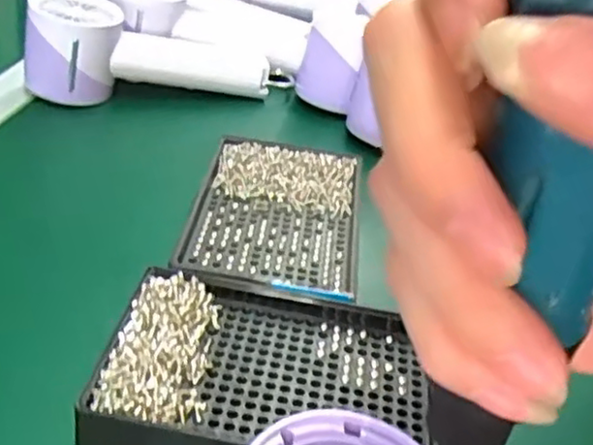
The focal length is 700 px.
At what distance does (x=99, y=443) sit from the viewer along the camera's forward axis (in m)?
0.258

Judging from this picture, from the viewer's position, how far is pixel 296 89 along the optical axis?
54.6cm

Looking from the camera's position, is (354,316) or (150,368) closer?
(150,368)

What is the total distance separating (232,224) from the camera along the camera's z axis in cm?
37.5

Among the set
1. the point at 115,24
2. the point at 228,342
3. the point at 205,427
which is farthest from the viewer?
the point at 115,24

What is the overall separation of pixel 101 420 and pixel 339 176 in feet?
0.698

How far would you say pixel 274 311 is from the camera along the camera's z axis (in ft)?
1.048

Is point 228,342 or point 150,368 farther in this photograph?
point 228,342

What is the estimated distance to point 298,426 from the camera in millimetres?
216

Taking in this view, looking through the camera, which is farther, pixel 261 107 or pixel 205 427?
pixel 261 107

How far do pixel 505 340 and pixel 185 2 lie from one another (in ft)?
1.520

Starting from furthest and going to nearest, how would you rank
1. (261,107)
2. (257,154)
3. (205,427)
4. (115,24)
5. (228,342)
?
1. (261,107)
2. (115,24)
3. (257,154)
4. (228,342)
5. (205,427)

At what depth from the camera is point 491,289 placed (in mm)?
130

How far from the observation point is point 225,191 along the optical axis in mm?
394

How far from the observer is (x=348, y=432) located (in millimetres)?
220

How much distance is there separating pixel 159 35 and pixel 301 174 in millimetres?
183

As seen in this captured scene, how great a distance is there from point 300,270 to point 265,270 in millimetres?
17

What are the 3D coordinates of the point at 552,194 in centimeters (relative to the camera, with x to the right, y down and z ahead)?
(4.7, -0.5, 13.1)

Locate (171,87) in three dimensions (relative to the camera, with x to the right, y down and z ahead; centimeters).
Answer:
(-9.1, -9.8, 51.1)

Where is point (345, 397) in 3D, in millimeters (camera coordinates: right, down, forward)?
(19, 70, 282)

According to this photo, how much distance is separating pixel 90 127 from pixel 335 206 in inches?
7.39

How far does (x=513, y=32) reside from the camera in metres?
0.106

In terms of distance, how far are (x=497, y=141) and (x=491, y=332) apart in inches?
1.42
